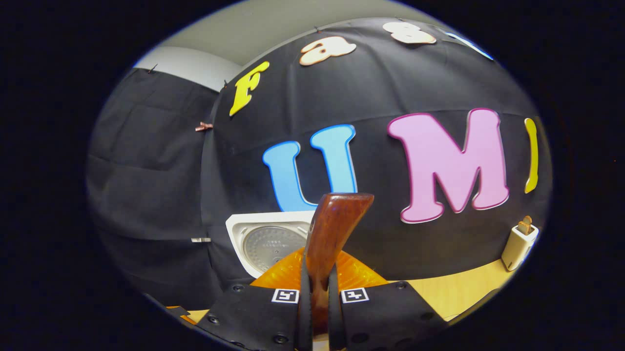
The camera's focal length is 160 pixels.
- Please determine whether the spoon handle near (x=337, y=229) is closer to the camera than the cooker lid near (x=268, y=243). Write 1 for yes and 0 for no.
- 1
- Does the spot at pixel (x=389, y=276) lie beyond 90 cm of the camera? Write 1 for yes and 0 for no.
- 0
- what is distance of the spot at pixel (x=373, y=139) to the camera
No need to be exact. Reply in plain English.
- The spot at pixel (x=373, y=139) sits 36 cm from the camera.
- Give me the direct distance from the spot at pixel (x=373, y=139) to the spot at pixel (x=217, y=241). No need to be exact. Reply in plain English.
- Going straight from the spot at pixel (x=373, y=139) to the spot at pixel (x=217, y=241) covers 83 cm.
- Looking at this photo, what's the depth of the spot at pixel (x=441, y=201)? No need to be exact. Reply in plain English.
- Relative to the camera, the spot at pixel (x=441, y=201) sits at a depth of 30 cm.
